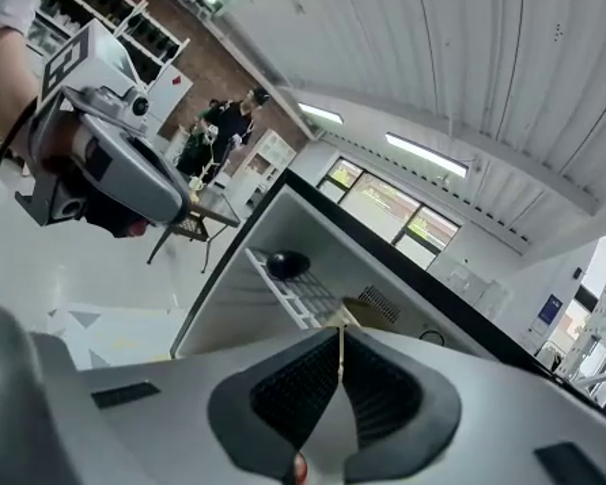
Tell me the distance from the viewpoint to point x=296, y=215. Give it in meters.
0.34 metres
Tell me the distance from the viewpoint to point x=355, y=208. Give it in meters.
4.16 metres
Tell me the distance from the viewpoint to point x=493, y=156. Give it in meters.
1.39 metres
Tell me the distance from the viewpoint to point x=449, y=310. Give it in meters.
0.15 metres
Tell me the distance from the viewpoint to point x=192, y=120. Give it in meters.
3.59 metres
